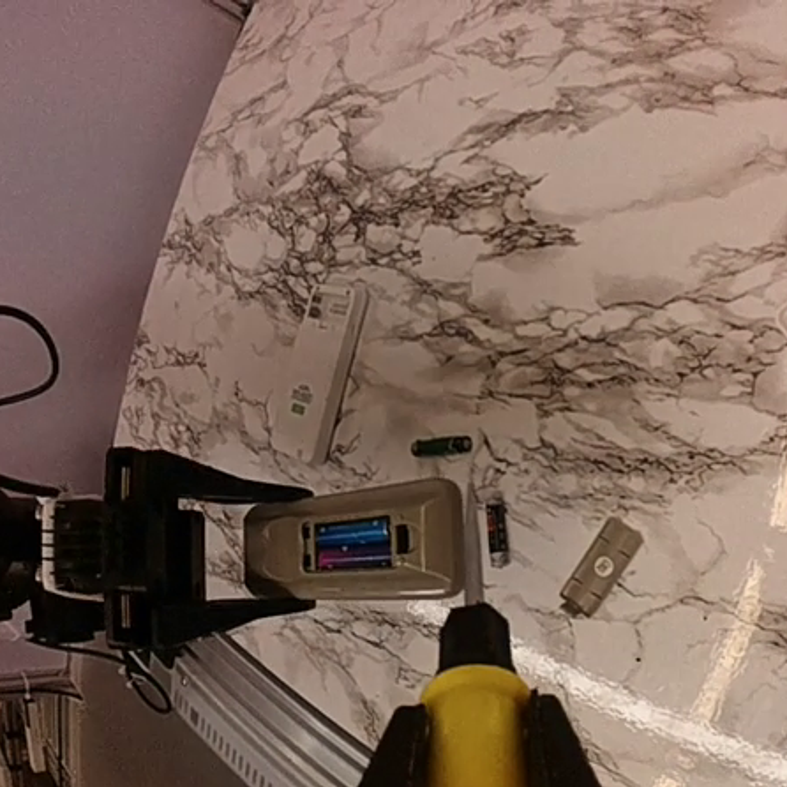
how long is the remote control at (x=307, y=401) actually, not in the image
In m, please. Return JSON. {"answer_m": 0.136}
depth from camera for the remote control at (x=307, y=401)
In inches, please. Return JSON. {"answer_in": 17.8}
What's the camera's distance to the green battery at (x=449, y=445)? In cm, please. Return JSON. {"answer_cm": 39.2}
